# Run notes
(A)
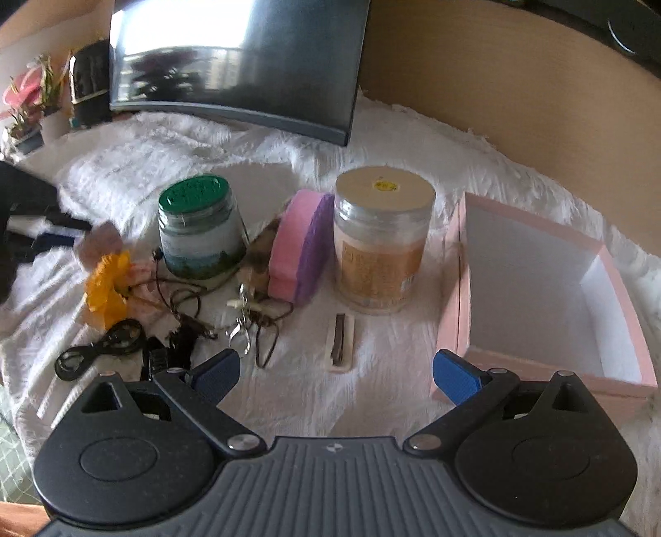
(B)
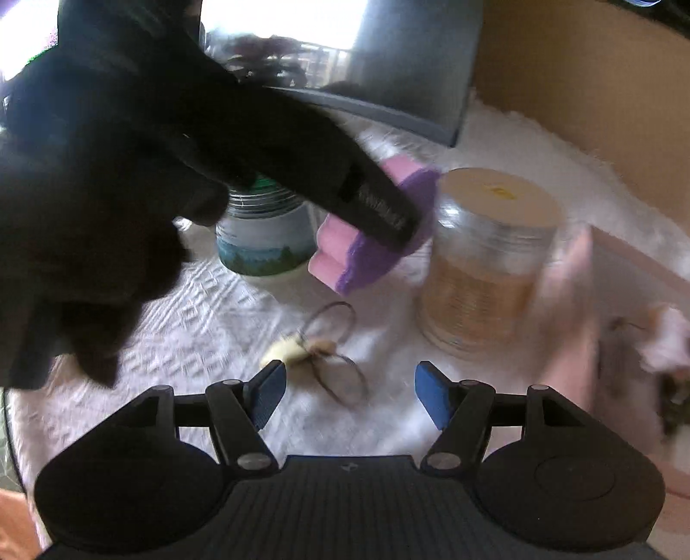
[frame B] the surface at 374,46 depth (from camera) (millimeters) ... 269
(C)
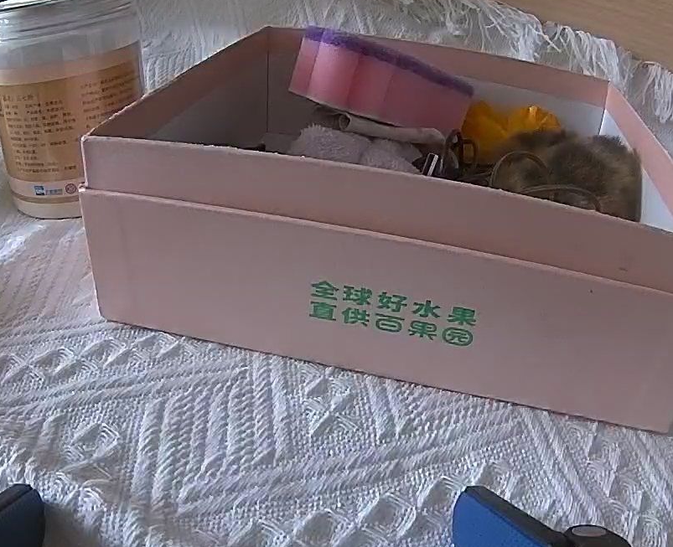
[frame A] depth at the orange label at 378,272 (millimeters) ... 215
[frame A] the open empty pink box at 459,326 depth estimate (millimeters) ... 188
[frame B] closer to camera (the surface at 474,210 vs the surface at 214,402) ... surface at 214,402
